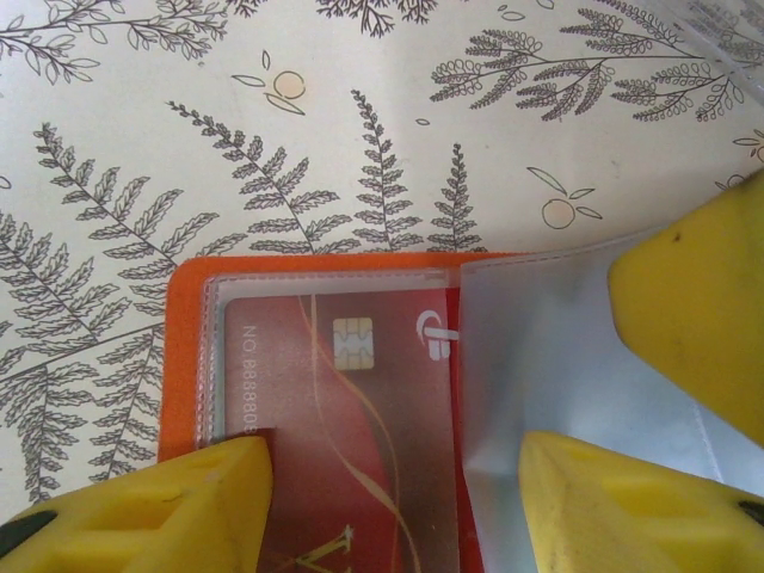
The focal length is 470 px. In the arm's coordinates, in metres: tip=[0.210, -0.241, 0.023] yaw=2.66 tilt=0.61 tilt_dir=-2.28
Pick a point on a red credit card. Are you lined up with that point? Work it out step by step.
Red credit card: pixel (340, 376)
Spot straight below the gripper: (392, 453)
Gap right in the picture ≈ -0.011 m
Gap up in the picture ≈ 0.016 m
Picture right, in the arm's axes = (cos(yaw), sin(yaw)) = (cos(2.66), sin(2.66)) = (-0.886, 0.463)
Picture up, in the arm's axes = (-sin(yaw), cos(yaw)) = (-0.463, -0.886)
Move = gap right * picture right + gap up * picture up = -0.011 * (-0.886, 0.463) + 0.016 * (-0.463, -0.886) = (0.002, -0.019) m
Target = tip + move = (0.210, -0.241) + (0.002, -0.019) = (0.212, -0.260) m
Length of the move = sqrt(0.002^2 + (-0.019)^2) = 0.019 m
Lined up (within 0.02 m)? 0.019 < 0.02, so yes
